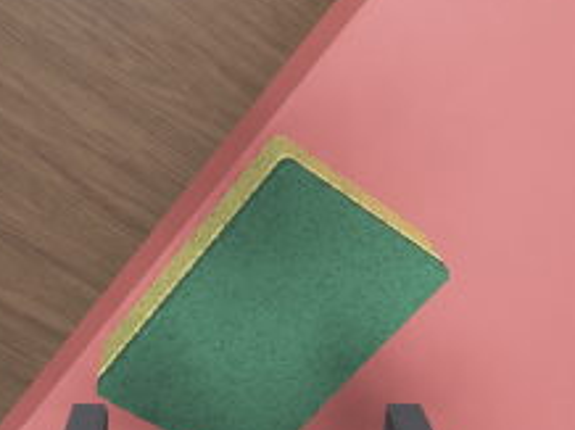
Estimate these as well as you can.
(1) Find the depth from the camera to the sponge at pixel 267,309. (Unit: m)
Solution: 0.204 m
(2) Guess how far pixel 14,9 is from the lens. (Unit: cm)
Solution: 96.5 cm
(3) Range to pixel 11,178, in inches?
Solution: 43.4 in
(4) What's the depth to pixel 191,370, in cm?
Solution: 21.2 cm
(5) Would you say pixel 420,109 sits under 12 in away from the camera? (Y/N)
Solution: Y
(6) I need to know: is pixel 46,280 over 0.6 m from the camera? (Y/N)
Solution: Y
